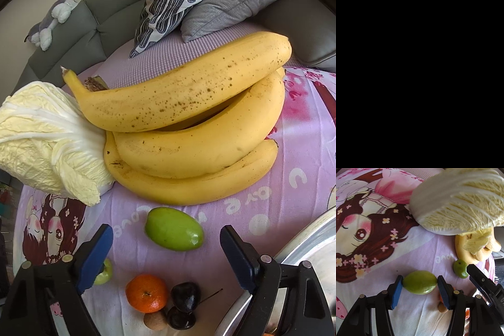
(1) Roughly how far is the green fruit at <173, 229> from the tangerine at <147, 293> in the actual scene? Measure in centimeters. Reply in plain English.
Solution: The distance is about 6.4 cm.
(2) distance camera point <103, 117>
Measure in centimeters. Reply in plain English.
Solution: Point <103, 117> sits about 10.3 cm away.
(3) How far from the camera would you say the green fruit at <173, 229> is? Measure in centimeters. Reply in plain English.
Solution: It's roughly 12.2 cm from the lens.
